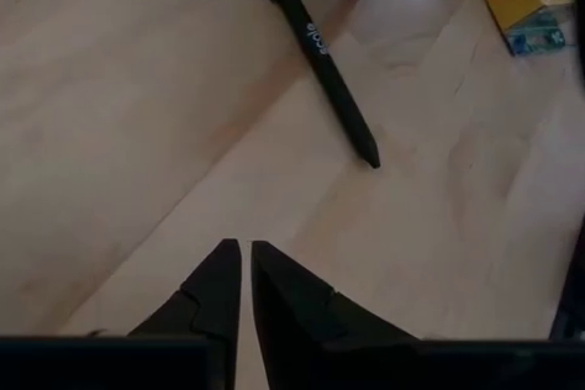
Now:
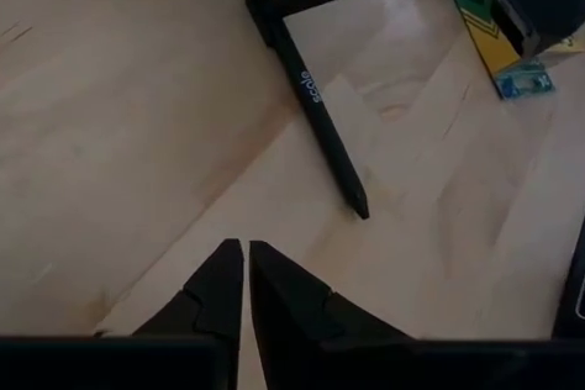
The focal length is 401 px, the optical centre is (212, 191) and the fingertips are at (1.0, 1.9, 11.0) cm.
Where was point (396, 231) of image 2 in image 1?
[407, 184]
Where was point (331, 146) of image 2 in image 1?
[340, 99]
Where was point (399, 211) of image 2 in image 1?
[410, 164]
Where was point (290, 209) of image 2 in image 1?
[299, 164]
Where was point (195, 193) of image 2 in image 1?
[201, 152]
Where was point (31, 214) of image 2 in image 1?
[38, 171]
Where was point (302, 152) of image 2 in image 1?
[311, 108]
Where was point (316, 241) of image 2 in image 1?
[325, 196]
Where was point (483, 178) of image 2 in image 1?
[494, 134]
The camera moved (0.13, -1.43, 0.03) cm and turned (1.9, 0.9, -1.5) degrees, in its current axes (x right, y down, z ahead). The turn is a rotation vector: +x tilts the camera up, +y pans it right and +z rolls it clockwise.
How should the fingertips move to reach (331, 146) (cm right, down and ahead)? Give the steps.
Same point in image 1: (340, 99)
Lens distortion: small
Without the rotation = (340, 99) rotated by (-1.9, -0.9, 1.5) degrees = (334, 117)
Shift in y = 117 - 146 = -29 px
Pixels from centre = 117 - 191 = -74 px
Depth = (focal length × move down - pixels from centre × move ahead) / shift = (401 × (-1.43) - (-74) × 0.03) / (-29) = (-573.43 - (-2.22)) / (-29) = -571.21 / (-29) = 19.7 cm
Right of the camera = (x - centre x) × depth / focal length = (331 - 212) × 19.7 / 401 = 5.8 cm
Down from the camera = (y - centre y) × depth / focal length = (146 - 191) × 19.7 / 401 = -2.2 cm
From the fingertips = (right, down, depth) - fingertips = (5.8, -2.2, 19.7) - (1.0, 1.9, 11.0) = (4.8, -4.1, 8.7) cm
Would closing now pinch that exact spot? no
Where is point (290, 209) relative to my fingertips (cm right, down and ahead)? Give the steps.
Same point in image 1: (299, 164)
Lens distortion: small
Without the rotation = (299, 164) rotated by (-1.9, -0.9, 1.5) degrees = (293, 180)
Shift in y = 180 - 209 = -29 px
Pixels from centre = 180 - 191 = -11 px
Depth = (focal length × move down - pixels from centre × move ahead) / shift = (401 × (-1.43) - (-11) × 0.03) / (-29) = (-573.43 - (-0.33)) / (-29) = -573.1 / (-29) = 19.8 cm
Right of the camera = (x - centre x) × depth / focal length = (290 - 212) × 19.8 / 401 = 3.9 cm
Down from the camera = (y - centre y) × depth / focal length = (209 - 191) × 19.8 / 401 = 0.9 cm
From the fingertips = (right, down, depth) - fingertips = (3.9, 0.9, 19.8) - (1.0, 1.9, 11.0) = (2.9, -1.0, 8.8) cm
Would closing now pinch that exact spot? no
